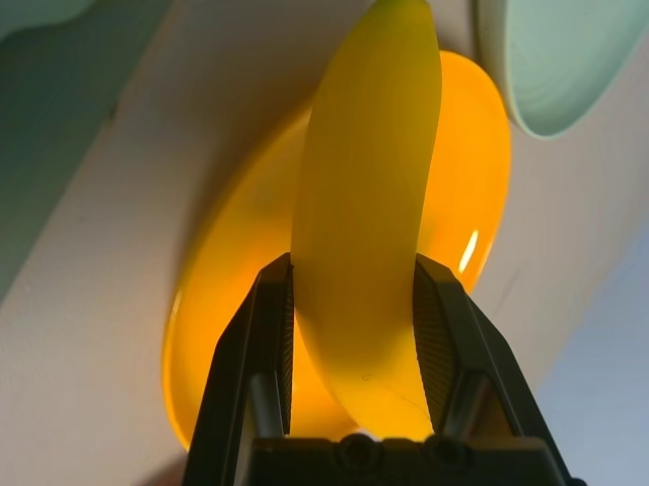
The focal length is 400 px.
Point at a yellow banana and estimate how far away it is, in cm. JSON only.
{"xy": [372, 126], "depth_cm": 9.9}
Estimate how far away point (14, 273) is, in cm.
11.0
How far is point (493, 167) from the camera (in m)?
0.23
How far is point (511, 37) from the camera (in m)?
0.20
